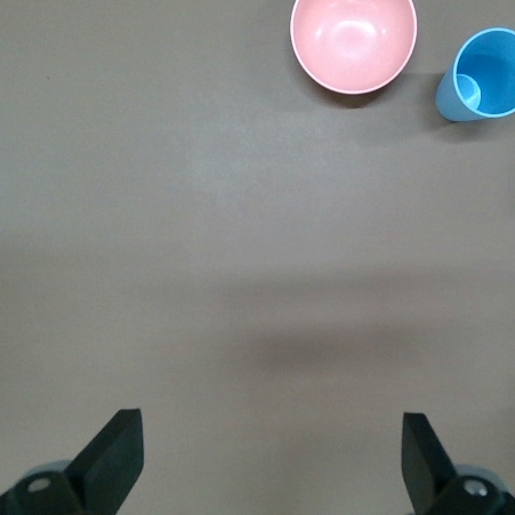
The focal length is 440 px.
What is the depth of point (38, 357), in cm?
56.8
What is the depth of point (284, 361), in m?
0.57
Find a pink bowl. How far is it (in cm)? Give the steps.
Pixel: (352, 31)
Edges: (291, 39), (415, 39)
Size in pixels = 415 - 291 = 124 px
Real size ≈ 13.4 cm
Distance = focal length * real size / size in pixels = 440 * 13.4 / 124 = 47.5 cm
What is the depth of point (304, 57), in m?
0.49
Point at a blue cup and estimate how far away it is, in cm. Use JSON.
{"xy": [491, 79], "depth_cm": 49.2}
